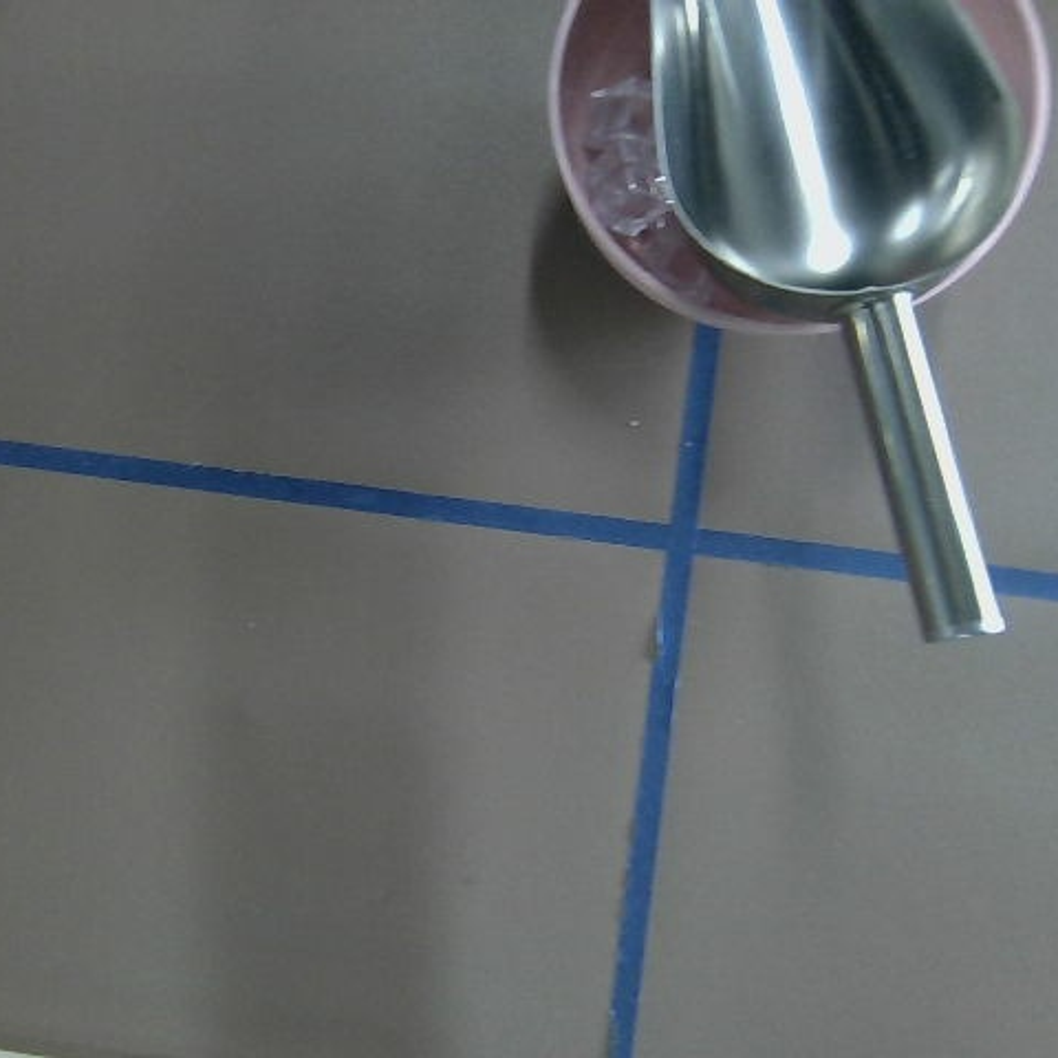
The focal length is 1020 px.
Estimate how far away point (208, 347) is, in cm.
39.8
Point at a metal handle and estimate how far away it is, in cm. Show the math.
Pixel: (957, 605)
Opposite edges: (871, 303), (966, 636)
Size in the image = sqrt((966 - 871)^2 + (636 - 303)^2) = 346 px
Actual size: about 9.2 cm
Distance = focal length * actual size / size in the image = 1020 * 9.2 / 346 = 27.1 cm
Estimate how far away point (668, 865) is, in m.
0.376
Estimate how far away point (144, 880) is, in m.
0.395
